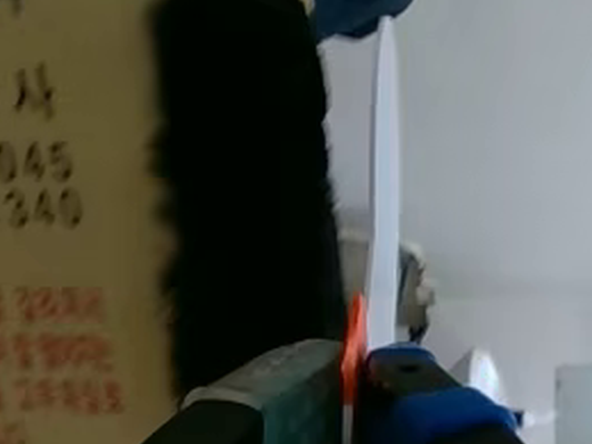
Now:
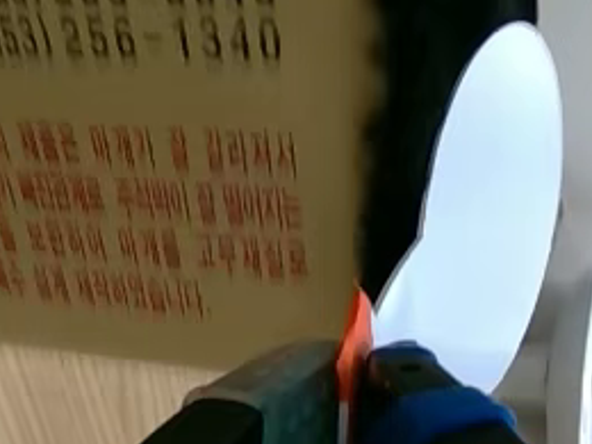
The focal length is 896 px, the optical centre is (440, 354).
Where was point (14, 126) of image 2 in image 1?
out of view
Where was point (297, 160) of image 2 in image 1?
[103, 310]
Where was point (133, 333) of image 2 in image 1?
out of view
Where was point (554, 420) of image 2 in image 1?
out of view
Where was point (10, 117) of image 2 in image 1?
out of view
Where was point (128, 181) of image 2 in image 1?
out of view
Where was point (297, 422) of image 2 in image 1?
on the gripper
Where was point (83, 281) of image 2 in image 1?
out of view
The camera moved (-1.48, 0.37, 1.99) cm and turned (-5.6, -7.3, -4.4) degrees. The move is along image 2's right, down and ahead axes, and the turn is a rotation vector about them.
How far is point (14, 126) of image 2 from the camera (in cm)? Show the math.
Match in image 1: out of view, so can't triangulate
Estimated depth ≈ 15.4 cm
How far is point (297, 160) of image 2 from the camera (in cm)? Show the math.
Match in image 1: (103, 310)
Lens distortion: small
Corrected for the turn = (103, 310) rotated by (5.6, 7.3, 4.4) degrees = (233, 204)
Shift in x = 233 − 297 = -64 px
Pixels from centre = 233 − 440 = -207 px
Depth = (focal length × move right − pixels from centre × move ahead) ÷ shift = (896 × (-1.48) − (-207) × 1.99) ÷ (-64) = (-1326.08 − (-411.93)) ÷ (-64) = -914.15 ÷ (-64) = 14.3 cm
